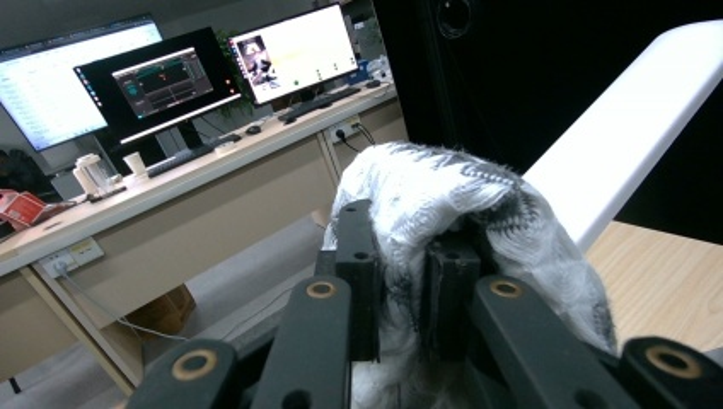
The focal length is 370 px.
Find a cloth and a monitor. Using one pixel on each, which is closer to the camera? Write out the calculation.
Cloth: pixel (428, 200), depth ≈ 8.2 cm
Monitor: pixel (292, 55), depth ≈ 190.6 cm
Compare the depths: 8.2 < 190.6
Answer: cloth
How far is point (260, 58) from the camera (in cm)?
185.8
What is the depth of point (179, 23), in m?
4.714
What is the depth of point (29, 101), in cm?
377.0
